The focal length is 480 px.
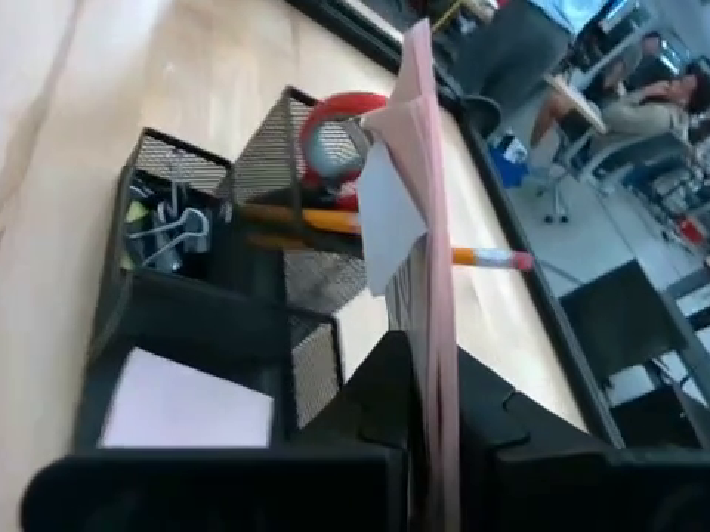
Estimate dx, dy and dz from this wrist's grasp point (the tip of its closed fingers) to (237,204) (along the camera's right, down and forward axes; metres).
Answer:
(-0.070, -0.049, 0.127)

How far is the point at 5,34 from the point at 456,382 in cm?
32.7

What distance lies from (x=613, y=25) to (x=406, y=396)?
3.83 meters

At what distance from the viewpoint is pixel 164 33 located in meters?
0.37

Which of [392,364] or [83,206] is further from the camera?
[83,206]

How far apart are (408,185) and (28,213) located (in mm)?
210

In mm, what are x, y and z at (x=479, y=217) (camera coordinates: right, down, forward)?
(146, -56, 555)

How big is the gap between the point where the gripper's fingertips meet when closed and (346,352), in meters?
0.19

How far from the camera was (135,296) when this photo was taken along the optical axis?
0.661 feet

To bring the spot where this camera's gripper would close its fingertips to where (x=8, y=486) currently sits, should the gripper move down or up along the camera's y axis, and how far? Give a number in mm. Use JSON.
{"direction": "down", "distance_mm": 57}

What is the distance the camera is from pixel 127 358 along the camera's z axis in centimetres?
20.2

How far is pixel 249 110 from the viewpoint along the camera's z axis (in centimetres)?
38.1

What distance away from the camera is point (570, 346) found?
48.0 centimetres

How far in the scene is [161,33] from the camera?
36.3 centimetres

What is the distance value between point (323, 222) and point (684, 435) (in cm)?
172.1

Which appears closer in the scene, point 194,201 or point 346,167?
point 346,167

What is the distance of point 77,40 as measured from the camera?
11.96 inches

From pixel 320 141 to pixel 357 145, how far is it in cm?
1.5

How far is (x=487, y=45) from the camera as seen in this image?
1.86 m

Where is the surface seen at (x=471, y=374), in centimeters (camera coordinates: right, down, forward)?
(1.9, 1.8, 7.8)

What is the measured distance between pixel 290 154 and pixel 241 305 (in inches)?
2.81

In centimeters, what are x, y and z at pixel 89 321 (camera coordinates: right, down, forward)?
(-11.8, 2.5, 21.3)

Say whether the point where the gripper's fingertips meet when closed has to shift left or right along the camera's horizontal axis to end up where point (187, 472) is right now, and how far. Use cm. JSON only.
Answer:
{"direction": "left", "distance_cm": 2.4}

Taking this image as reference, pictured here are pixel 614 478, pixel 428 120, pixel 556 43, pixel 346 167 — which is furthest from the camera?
pixel 556 43

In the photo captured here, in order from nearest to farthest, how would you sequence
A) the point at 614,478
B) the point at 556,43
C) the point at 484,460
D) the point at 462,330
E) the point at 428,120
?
the point at 614,478 → the point at 484,460 → the point at 428,120 → the point at 462,330 → the point at 556,43

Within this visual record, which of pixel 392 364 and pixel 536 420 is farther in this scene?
pixel 392 364

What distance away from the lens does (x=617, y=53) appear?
10.099 feet
